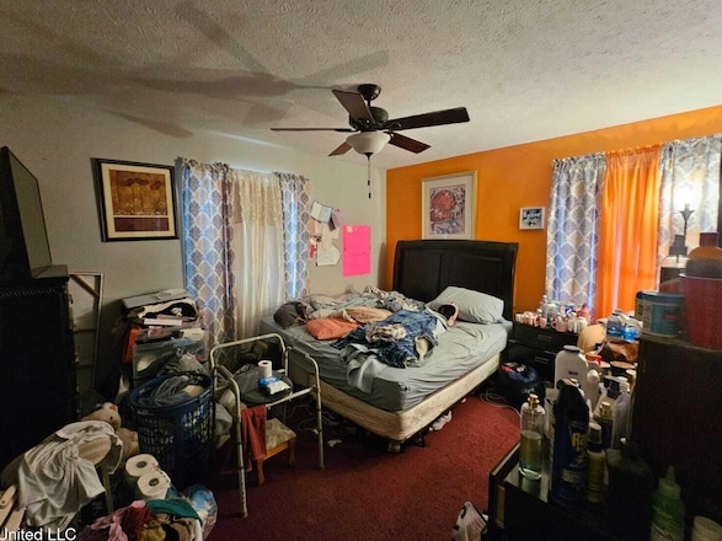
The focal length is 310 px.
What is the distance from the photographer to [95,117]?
230 cm

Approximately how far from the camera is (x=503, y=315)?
11.2 feet

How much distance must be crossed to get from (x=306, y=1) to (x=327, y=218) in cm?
265

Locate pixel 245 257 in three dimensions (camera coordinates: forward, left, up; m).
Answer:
(3.14, 1.18, 0.14)

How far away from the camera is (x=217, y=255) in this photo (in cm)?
295

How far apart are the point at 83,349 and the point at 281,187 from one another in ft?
7.24

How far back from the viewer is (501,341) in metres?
3.03

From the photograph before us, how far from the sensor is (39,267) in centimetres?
162

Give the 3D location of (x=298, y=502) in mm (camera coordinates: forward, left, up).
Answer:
(1794, 364, -1316)

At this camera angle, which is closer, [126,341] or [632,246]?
[126,341]

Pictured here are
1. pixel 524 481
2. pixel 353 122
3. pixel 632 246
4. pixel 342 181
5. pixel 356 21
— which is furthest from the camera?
pixel 342 181

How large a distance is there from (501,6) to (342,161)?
9.16 feet

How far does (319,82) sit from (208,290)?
2052 millimetres

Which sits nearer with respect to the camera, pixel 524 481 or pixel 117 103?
pixel 524 481

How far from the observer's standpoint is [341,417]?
2567mm

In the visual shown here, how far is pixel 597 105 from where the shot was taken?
2.38 metres

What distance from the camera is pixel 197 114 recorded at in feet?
8.00

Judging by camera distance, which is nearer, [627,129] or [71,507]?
[71,507]

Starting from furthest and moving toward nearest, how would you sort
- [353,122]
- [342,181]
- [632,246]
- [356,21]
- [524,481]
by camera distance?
1. [342,181]
2. [632,246]
3. [353,122]
4. [356,21]
5. [524,481]

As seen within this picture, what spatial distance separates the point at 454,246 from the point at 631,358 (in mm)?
2253

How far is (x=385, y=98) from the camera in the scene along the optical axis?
7.27 ft

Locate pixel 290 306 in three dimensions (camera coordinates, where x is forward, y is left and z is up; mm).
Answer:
(3107, 710, -358)

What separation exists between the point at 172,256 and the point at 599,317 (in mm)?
3947
